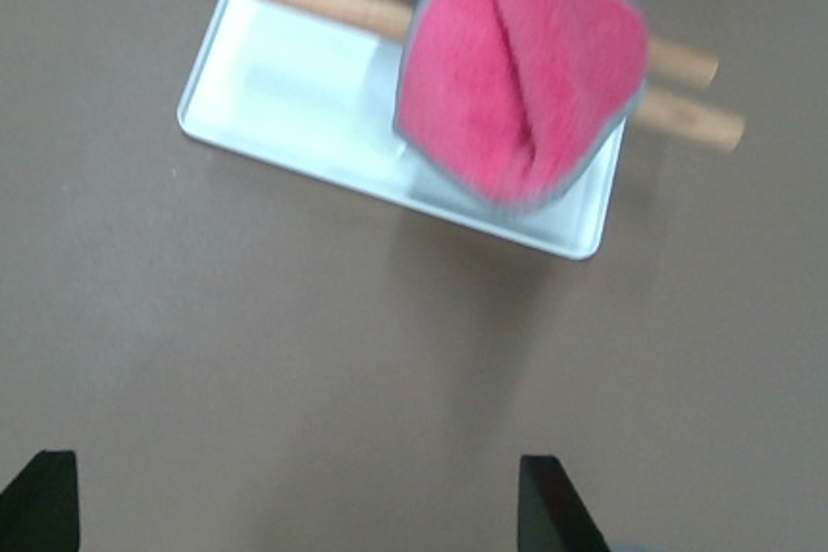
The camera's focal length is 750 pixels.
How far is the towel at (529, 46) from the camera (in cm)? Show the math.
Actual size ≈ 7.7 cm
Endpoints: (403, 65), (645, 29)
Size in the image = sqrt((645 - 403)^2 + (65 - 29)^2) = 245 px
Depth = focal length * actual size / size in the image = 750 * 7.7 / 245 = 23.6 cm
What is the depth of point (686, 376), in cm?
39.6
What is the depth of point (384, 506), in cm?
36.4
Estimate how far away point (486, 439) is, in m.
0.377
